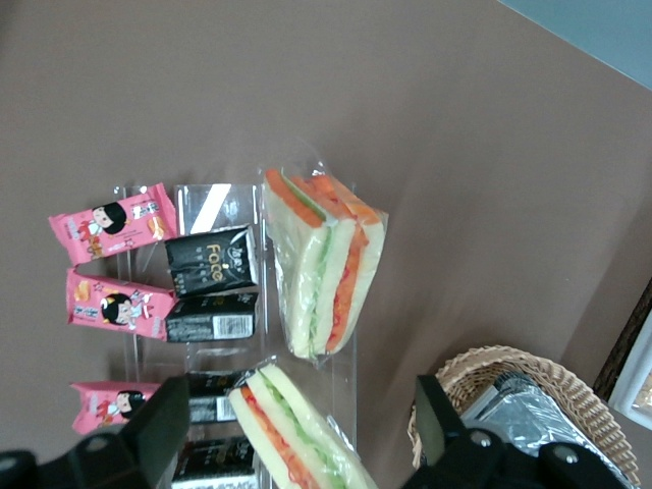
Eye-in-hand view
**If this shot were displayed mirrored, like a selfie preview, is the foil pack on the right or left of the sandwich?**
left

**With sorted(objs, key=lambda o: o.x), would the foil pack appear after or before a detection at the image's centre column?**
after

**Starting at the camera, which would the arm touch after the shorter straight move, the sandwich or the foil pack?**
the sandwich

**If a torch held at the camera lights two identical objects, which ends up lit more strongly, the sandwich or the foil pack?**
the sandwich

